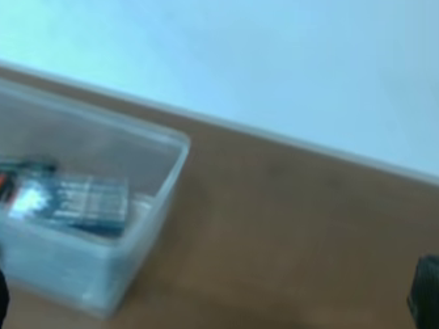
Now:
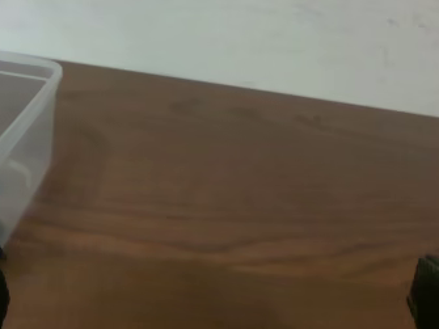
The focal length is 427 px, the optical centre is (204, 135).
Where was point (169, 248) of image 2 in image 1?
[251, 301]
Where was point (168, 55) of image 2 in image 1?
[268, 122]
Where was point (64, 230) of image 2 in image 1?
[174, 272]
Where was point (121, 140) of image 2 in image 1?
[221, 198]
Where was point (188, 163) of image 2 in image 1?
[274, 226]
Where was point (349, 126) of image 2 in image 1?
[427, 207]
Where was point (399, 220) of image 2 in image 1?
out of view
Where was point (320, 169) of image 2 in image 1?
[390, 249]
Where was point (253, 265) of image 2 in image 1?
out of view
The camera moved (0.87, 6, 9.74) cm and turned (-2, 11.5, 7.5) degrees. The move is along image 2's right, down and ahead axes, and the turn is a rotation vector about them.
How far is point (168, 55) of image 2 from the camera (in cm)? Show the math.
Match in image 1: (268, 122)
Lens distortion: small
Corrected for the turn = (268, 122) rotated by (2, -11.5, -7.5) degrees = (179, 105)
Shift in y = 105 - 55 = 50 px
Pixels from centre = 105 - 135 = -30 px
Depth = (focal length * move down - pixels from centre * move ahead) / shift = (427 * 6 - (-30) * 9.74) / 50 = (2562 - (-292.2)) / 50 = 2854.2 / 50 = 57.1 cm
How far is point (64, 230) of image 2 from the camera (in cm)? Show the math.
Match in image 1: (174, 272)
Lens distortion: small
Corrected for the turn = (174, 272) rotated by (2, -11.5, -7.5) degrees = (104, 268)
Shift in x = 104 - 64 = 40 px
Pixels from centre = 104 - 204 = -100 px
Depth = (focal length * move right - pixels from centre * move ahead) / shift = (427 * 0.87 - (-100) * 9.74) / 40 = (371.49 - (-974)) / 40 = 1345.49 / 40 = 33.6 cm
